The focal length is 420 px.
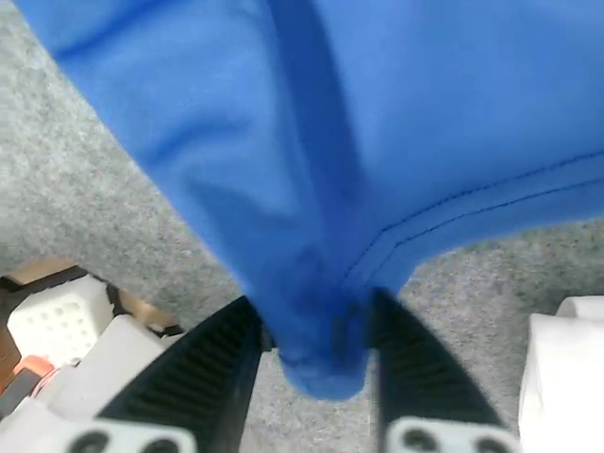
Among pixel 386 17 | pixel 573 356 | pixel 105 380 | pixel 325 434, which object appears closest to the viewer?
pixel 386 17

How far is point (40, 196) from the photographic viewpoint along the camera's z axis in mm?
184

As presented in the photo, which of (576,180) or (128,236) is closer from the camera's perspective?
(576,180)

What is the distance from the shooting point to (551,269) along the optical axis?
6.47 inches

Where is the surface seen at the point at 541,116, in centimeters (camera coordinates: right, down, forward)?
(6.8, -3.2, 12.5)

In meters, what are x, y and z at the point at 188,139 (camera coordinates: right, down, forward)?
(-0.036, -0.026, 0.126)

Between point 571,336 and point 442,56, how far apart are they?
0.348 feet

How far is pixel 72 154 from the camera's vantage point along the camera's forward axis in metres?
0.171

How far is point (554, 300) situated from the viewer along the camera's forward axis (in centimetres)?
17.1

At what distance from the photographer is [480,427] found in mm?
79

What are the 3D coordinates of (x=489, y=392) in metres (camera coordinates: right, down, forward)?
(0.086, 0.080, 0.207)

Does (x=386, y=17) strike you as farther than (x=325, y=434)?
No

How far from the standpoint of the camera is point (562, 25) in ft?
0.372

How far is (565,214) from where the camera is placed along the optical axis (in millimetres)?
135

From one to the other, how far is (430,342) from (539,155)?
0.069 meters

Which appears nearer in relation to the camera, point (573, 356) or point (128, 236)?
point (573, 356)

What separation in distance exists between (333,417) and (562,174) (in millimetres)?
172

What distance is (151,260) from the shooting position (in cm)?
19.4

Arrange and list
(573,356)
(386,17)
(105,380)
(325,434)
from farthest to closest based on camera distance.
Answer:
(325,434) > (105,380) > (573,356) > (386,17)

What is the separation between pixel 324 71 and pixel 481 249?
0.300 ft

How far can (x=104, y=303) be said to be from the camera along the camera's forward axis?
0.212 metres

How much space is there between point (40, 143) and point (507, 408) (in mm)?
243

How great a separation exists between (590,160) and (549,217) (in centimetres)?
2.0
